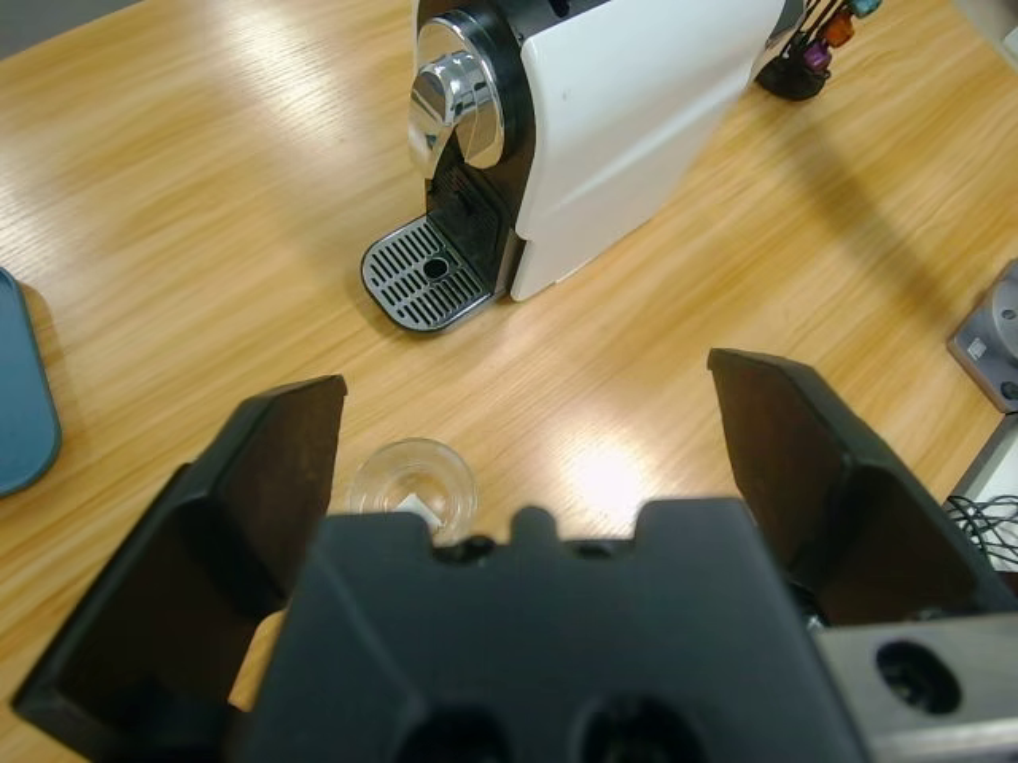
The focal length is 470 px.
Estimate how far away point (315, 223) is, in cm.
37.7
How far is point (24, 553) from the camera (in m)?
0.288
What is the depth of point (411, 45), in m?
0.434
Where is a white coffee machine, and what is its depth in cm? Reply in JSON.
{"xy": [563, 115], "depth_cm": 21.7}
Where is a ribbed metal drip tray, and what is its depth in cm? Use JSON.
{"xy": [415, 274], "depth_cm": 35.5}
